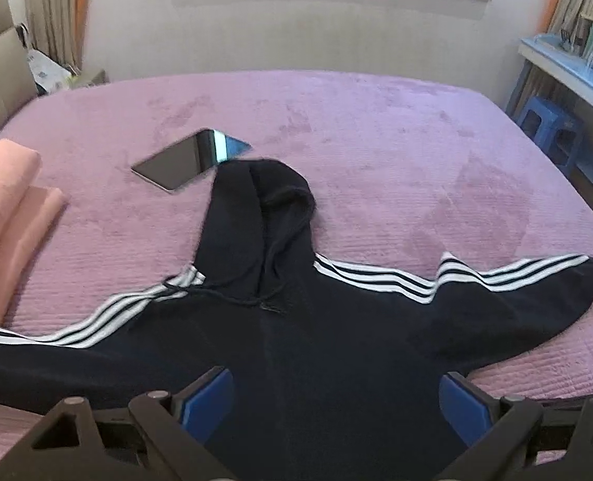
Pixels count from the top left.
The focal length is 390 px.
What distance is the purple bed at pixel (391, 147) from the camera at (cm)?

about 98.8 cm

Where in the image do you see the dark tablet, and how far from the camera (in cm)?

(190, 157), 93.2 cm

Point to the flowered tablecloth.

I can't spot any flowered tablecloth.

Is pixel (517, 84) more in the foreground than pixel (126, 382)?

no

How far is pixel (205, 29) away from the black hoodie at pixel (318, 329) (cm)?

about 189.0 cm

